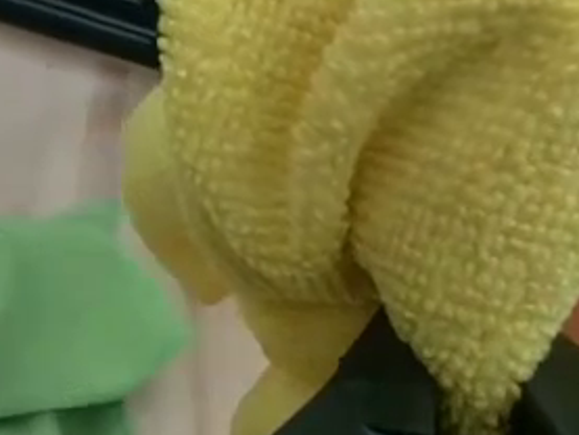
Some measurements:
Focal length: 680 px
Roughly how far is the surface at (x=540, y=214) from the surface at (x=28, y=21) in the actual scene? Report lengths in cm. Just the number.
49
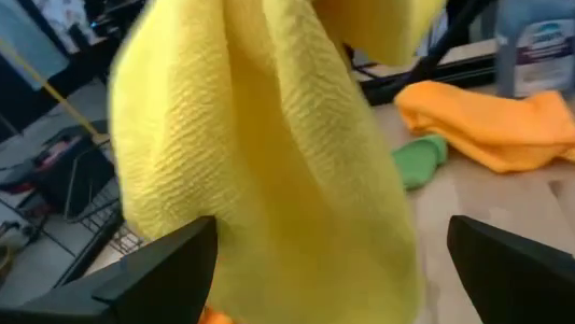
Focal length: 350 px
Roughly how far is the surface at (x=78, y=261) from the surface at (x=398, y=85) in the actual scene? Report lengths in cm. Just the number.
62
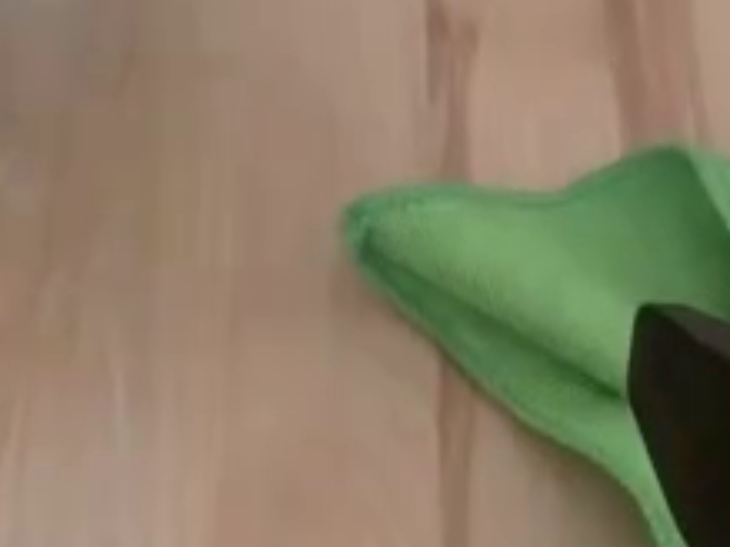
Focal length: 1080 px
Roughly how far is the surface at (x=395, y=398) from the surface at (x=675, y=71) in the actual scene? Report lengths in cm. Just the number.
12
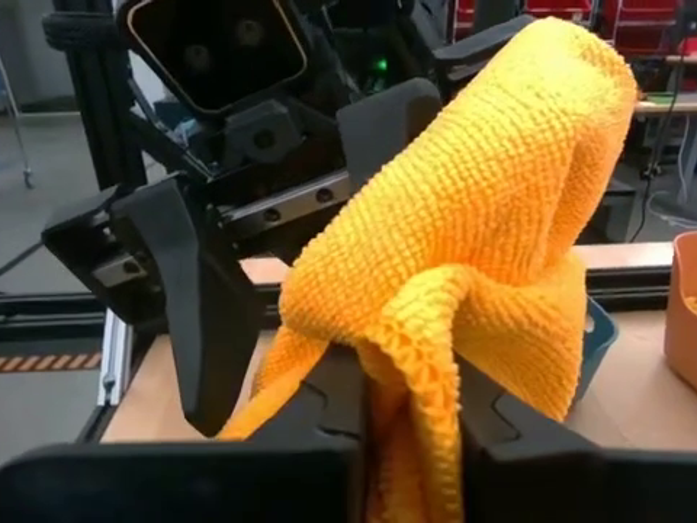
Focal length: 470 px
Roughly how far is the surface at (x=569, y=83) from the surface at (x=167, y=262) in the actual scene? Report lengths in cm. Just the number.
11
